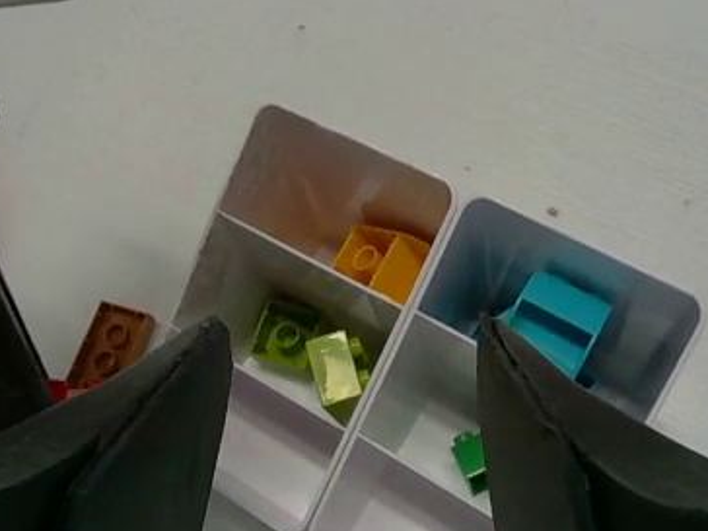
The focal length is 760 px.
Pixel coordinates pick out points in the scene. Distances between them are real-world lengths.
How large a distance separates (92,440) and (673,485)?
0.204 feet

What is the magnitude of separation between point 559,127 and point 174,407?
0.373 metres

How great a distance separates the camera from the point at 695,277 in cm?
39.5

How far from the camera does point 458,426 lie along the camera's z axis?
0.384 m

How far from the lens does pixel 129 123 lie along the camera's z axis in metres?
0.496

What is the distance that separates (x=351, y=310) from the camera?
1.141ft

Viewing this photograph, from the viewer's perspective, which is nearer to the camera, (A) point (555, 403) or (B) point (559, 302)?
(A) point (555, 403)

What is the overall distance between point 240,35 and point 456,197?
0.276m

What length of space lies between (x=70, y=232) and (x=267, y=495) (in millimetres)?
206

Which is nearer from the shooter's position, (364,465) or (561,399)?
(561,399)

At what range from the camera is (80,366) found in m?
0.428

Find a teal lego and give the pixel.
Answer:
[563,316]

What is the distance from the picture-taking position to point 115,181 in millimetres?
481

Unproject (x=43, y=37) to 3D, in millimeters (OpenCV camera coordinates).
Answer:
(-217, -159, 536)

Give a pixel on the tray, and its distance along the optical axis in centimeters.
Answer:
[432,524], 37.0 centimeters

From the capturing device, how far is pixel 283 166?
35.3 centimetres

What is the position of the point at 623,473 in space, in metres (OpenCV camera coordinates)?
(0.027, 0.021, 0.075)

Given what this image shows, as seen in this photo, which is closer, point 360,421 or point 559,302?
point 559,302

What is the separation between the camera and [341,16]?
49.8 cm

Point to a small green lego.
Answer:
(471, 456)
